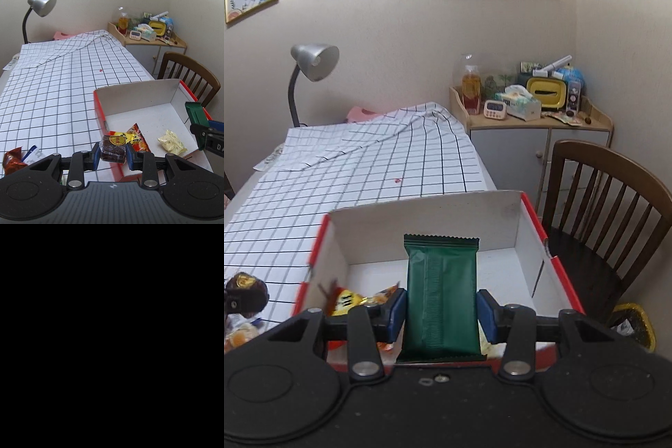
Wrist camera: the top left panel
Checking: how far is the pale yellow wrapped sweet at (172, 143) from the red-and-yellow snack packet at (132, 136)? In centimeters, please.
11.5 cm
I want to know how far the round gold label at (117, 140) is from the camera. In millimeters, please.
145 mm
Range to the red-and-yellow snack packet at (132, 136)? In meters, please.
0.282 m
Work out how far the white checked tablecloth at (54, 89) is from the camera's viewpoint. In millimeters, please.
460 mm
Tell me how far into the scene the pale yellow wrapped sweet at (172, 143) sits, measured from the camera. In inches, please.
11.9 in
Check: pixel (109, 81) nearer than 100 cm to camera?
Yes
